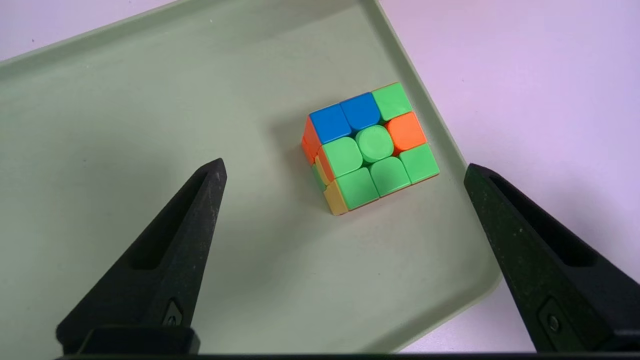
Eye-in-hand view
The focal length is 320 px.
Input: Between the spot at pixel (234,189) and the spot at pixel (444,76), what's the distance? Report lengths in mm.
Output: about 177 mm
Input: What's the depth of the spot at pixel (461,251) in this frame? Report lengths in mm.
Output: about 225 mm
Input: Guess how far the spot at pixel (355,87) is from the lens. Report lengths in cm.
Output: about 23.3 cm
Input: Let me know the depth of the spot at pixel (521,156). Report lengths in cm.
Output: about 24.2 cm
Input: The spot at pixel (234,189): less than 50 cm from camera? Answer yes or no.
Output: yes
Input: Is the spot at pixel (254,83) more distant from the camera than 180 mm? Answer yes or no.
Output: yes
